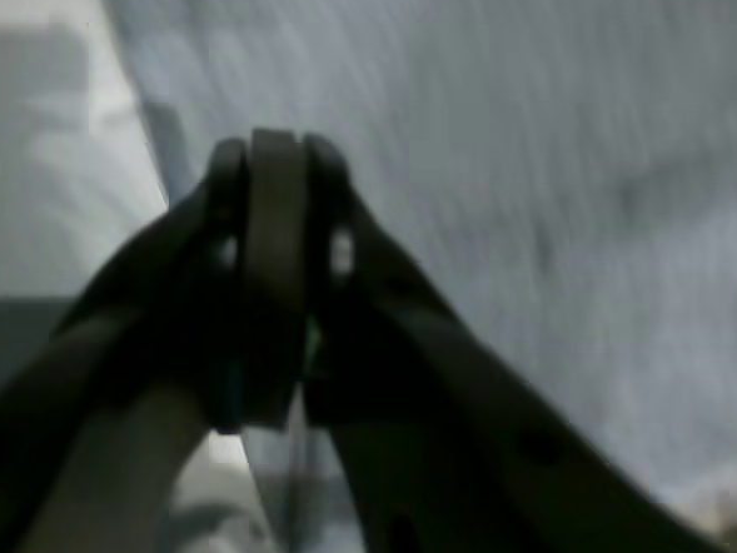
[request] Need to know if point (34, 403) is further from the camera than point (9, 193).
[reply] no
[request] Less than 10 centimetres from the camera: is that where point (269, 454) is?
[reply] no
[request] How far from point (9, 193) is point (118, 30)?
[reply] around 6.6 centimetres
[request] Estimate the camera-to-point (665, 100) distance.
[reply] around 27.4 centimetres
